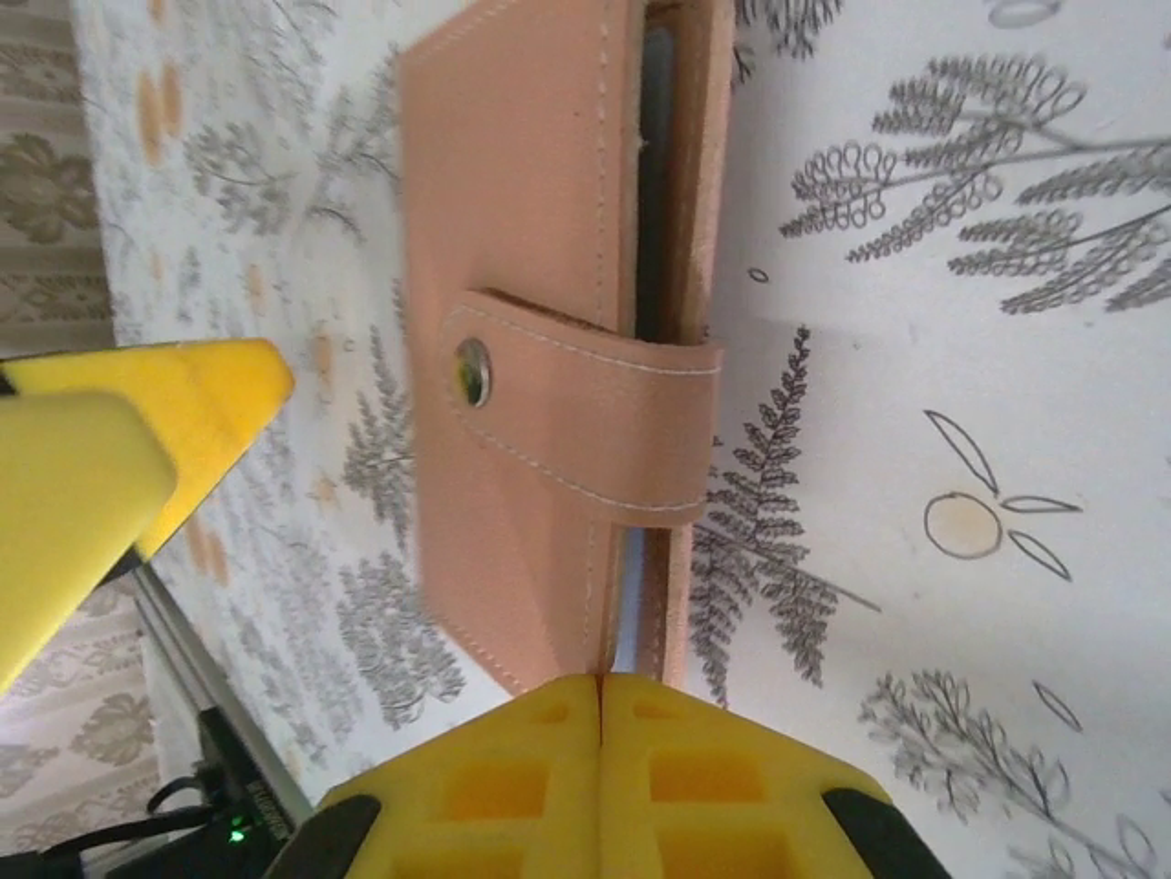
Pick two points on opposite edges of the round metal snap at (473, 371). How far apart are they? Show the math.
Real size ≈ 1.0 cm
Endpoints: (473, 339), (473, 407)
Size in the image = 407 − 339 = 68 px
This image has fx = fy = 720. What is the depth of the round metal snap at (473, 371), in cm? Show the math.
Depth = focal length × real size / size in the image = 720 × 1.0 / 68 = 10.6 cm
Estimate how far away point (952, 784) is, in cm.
8.8
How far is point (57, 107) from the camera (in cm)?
46.2
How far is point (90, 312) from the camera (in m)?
0.498
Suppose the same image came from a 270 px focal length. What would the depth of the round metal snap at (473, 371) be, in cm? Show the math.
Depth = focal length × real size / size in the image = 270 × 1.0 / 68 = 4.0 cm
